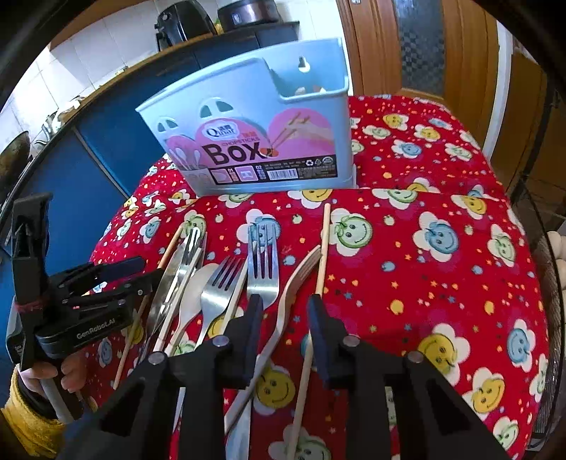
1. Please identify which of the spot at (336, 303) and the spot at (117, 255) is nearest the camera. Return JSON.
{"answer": "spot at (336, 303)"}
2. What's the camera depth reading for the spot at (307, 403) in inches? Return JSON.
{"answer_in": 4.2}
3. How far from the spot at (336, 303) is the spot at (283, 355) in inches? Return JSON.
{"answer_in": 1.9}
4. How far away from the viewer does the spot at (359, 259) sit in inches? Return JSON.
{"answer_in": 5.9}
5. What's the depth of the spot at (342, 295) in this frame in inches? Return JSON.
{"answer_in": 5.5}
